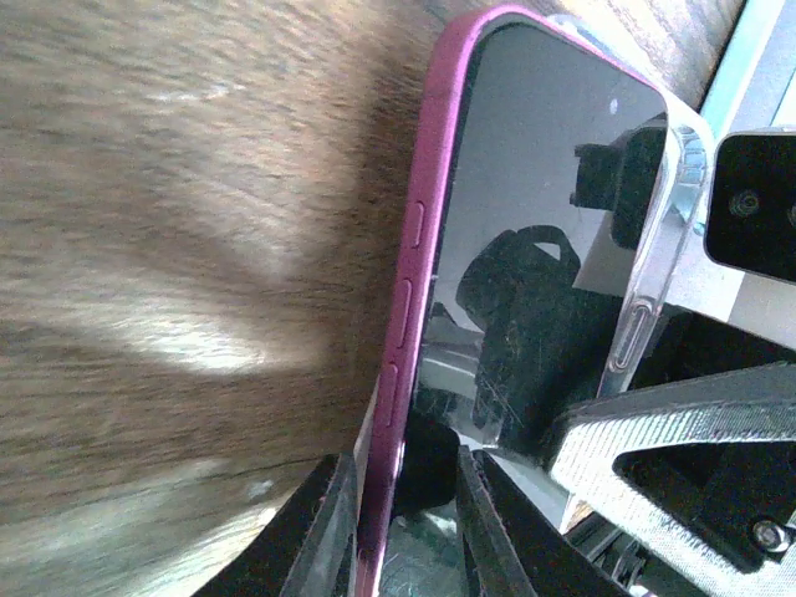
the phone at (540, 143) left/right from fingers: Right 25 millimetres
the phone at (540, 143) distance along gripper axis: 25 millimetres
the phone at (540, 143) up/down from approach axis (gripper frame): Up 60 millimetres
